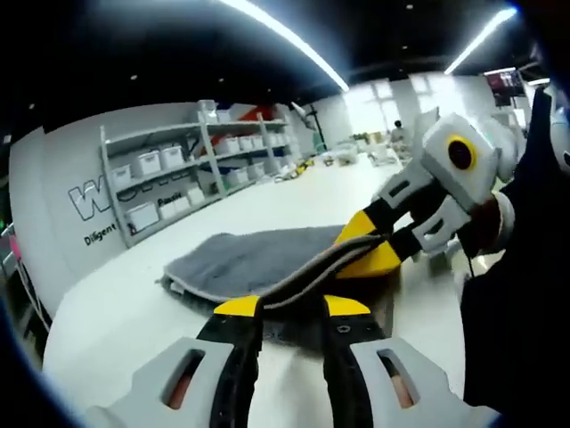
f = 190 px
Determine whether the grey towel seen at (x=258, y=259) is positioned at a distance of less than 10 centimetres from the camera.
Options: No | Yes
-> No
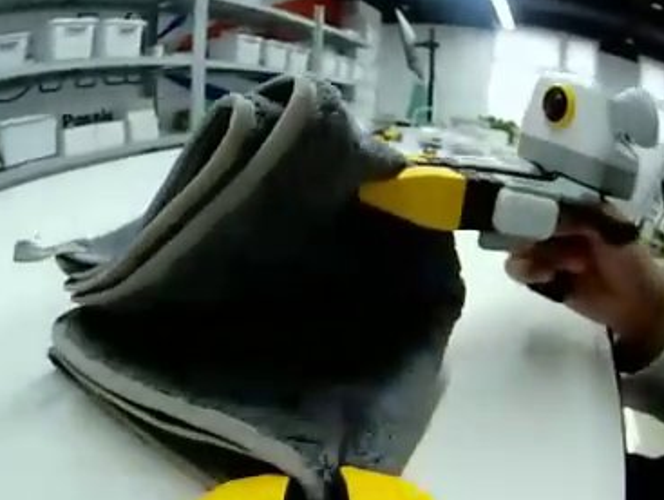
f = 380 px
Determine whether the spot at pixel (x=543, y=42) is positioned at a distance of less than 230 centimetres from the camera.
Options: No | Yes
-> No
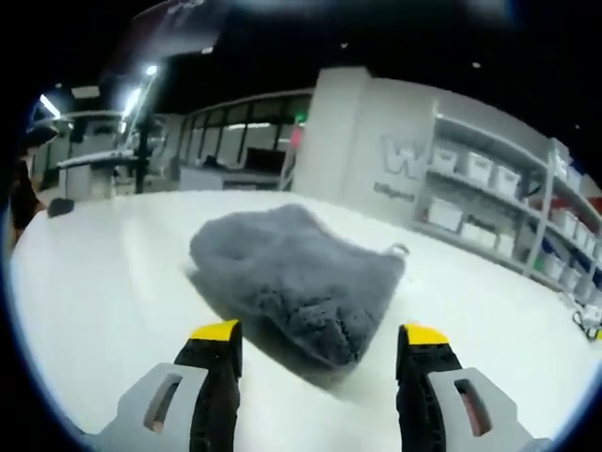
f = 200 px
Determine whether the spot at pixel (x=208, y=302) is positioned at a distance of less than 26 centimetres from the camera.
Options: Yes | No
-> Yes
